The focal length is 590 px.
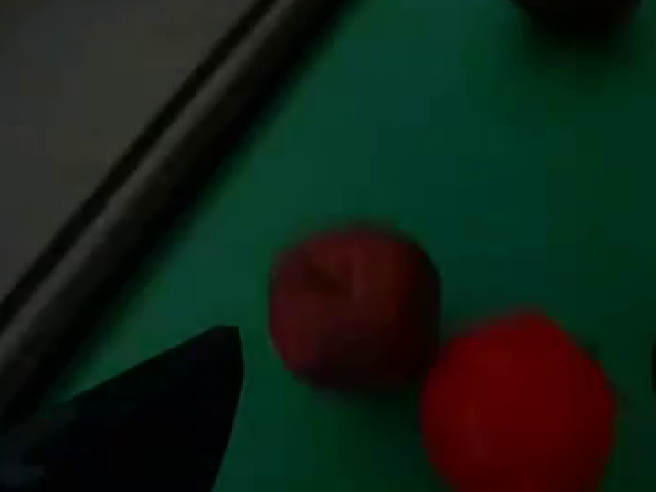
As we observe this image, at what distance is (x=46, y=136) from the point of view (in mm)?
1823

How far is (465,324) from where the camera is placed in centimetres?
25.9

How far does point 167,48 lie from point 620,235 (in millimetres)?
1804

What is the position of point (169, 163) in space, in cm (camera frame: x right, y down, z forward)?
(-8.7, -4.5, 34.3)

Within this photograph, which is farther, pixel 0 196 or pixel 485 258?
pixel 0 196

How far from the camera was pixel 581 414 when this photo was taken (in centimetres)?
17.4

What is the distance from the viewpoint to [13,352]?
0.306 m

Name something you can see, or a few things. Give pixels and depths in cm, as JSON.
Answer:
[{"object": "round red fruit", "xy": [519, 414], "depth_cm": 17.6}, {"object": "maroon apple", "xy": [355, 304], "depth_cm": 20.1}]

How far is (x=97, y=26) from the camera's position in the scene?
6.620 feet

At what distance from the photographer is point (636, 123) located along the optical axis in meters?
0.282

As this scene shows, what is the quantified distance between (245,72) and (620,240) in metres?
0.235

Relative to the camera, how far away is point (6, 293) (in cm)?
158.1

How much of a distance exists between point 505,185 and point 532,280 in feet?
0.179

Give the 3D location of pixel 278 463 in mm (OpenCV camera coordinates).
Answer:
(-20, 93, 255)

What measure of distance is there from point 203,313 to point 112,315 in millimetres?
52

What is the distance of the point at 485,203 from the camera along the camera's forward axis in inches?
11.29

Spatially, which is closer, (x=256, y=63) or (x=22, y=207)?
(x=256, y=63)
